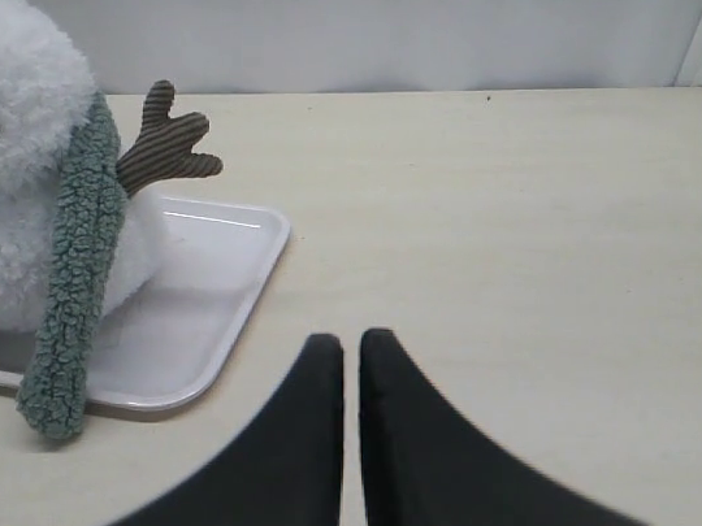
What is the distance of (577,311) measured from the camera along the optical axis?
0.408 meters

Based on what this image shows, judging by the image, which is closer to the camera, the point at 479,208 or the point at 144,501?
the point at 144,501

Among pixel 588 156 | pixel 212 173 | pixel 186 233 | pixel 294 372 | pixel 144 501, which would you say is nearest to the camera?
pixel 294 372

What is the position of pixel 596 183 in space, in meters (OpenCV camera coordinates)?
(0.199, -0.065, 0.529)

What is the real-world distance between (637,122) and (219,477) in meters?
0.642

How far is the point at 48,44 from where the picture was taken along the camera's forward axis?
0.301m

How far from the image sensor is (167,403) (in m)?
0.335

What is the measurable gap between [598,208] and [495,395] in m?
0.216

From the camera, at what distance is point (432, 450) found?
0.251 ft

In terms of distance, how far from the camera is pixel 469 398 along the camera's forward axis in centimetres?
35.2

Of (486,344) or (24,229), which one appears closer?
(24,229)

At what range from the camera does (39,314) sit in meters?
0.339

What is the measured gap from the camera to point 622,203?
0.507 metres

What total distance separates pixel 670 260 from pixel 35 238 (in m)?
0.398

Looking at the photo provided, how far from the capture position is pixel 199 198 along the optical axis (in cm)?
50.7

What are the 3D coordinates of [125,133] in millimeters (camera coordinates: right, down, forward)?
(-216, -124, 602)

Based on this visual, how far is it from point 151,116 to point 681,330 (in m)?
0.331

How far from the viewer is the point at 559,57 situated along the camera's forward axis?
68.0cm

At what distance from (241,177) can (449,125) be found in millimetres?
212

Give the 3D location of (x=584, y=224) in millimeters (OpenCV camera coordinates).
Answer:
(172, -29, 483)

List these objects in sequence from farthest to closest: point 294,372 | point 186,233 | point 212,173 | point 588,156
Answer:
1. point 588,156
2. point 186,233
3. point 212,173
4. point 294,372

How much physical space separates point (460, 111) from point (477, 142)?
0.226 feet

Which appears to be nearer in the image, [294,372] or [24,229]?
[294,372]
